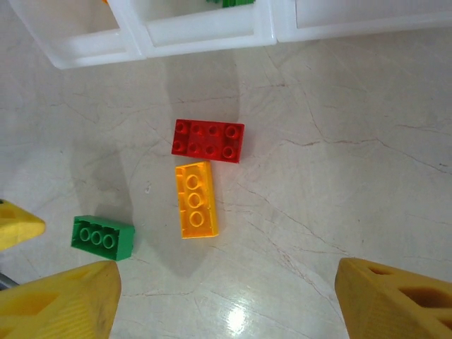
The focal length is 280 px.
**Question:** If a divider is placed between the green brick @ column 106, row 238 and the orange lego @ column 193, row 176, on which side of it in the image does the green brick @ column 106, row 238 end up, left or right? Return JSON.
**Answer:** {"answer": "left"}

**Question:** A scanner reads this picture one horizontal line at a time, beginning with the bottom line. Which of the green brick @ column 106, row 238 or the red lego @ column 210, row 140 does it reach first? Return JSON.
**Answer:** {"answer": "the green brick"}

**Question:** Which direction, right or left, is a sideways-moving arm going if it passes over the green brick @ column 106, row 238 before the orange lego @ column 193, row 176? Return JSON.
**Answer:** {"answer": "right"}

